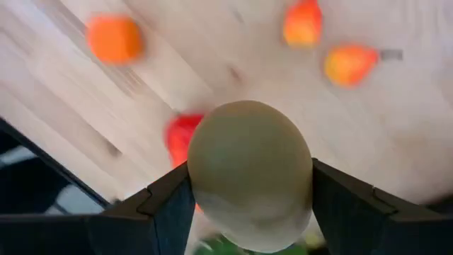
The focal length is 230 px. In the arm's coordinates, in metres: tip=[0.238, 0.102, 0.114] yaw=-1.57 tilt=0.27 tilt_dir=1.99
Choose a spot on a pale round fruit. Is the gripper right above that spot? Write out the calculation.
Pale round fruit: at (250, 165)
Where the gripper would land: (249, 166)
Error right in the image ~ 0.003 m
Error up in the image ~ 0.017 m
Image right, in the arm's axes = (cos(yaw), sin(yaw)) = (cos(-1.57), sin(-1.57)) = (0.001, -1.000)
Image up, in the arm's axes = (-sin(yaw), cos(yaw)) = (1.000, 0.001)
Move = error right * image right + error up * image up = 0.003 * (0.001, -1.000) + 0.017 * (1.000, 0.001) = (0.017, -0.003) m
New position = tip + move = (0.238, 0.102) + (0.017, -0.003) = (0.255, 0.099) m
Distance to move = sqrt(0.017**2 + (-0.003)**2) = 0.017 m
Lined up (within 0.02 m)? 0.017 < 0.02, so yes
